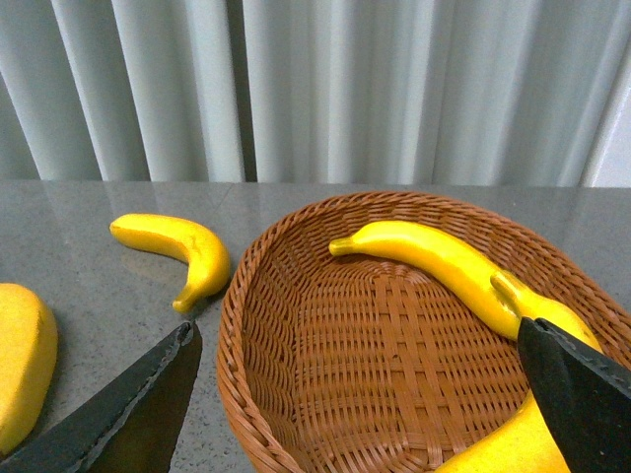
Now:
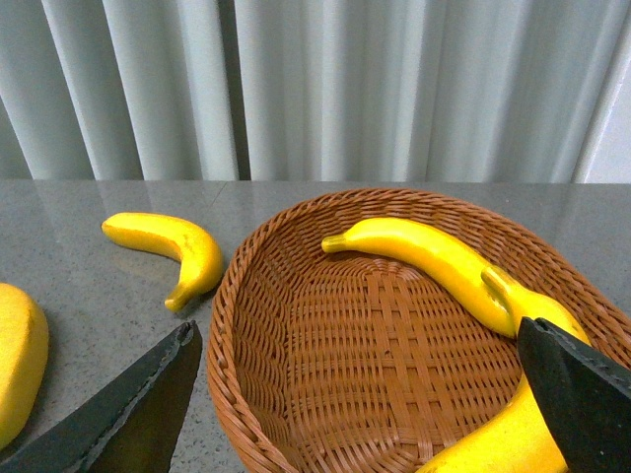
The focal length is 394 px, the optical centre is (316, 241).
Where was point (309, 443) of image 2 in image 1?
[317, 447]
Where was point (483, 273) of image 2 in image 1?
[492, 277]
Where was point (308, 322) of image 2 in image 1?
[315, 325]
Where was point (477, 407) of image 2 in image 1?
[487, 412]
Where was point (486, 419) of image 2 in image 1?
[496, 425]
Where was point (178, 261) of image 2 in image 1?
[186, 263]
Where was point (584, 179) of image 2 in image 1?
[592, 183]
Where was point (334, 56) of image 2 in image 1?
[342, 59]
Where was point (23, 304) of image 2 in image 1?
[32, 304]
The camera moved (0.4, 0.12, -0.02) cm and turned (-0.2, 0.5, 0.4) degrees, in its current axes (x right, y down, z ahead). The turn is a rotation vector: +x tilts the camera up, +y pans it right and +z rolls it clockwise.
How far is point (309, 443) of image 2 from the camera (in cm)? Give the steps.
In image 1: (317, 447)
Lens distortion: small
Corrected for the turn = (317, 447) rotated by (0.2, -0.5, -0.4) degrees = (315, 445)
Parallax in x = 315 - 309 = 6 px, too small to triangulate
Depth by eye ≈ 22.6 cm
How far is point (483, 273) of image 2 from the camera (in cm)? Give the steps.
In image 1: (492, 277)
Lens distortion: small
Corrected for the turn = (492, 277) rotated by (0.2, -0.5, -0.4) degrees = (488, 274)
Parallax in x = 488 - 483 = 5 px, too small to triangulate
Depth by eye ≈ 29.3 cm
